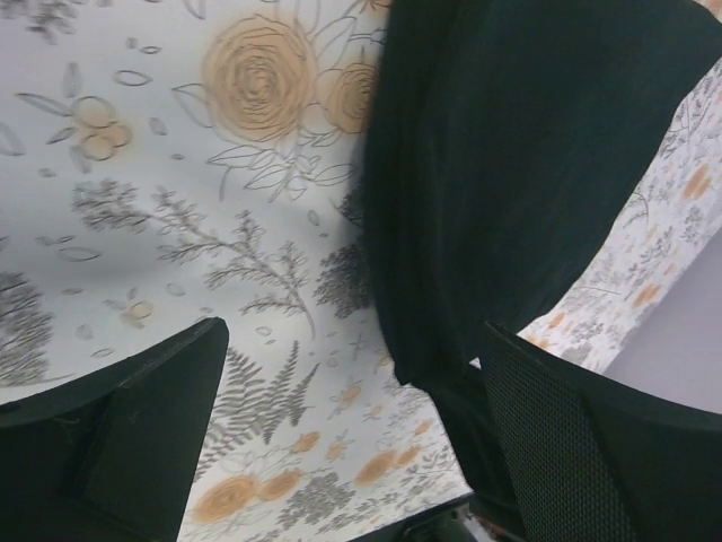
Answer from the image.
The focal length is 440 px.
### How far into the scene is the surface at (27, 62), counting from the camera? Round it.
11 centimeters.

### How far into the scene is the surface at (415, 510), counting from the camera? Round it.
51 centimeters.

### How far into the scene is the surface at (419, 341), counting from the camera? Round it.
20 centimeters.

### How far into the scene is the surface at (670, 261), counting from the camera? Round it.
57 centimeters.

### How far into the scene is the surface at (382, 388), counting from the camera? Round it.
31 centimeters.

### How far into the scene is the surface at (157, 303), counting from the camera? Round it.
17 centimeters.

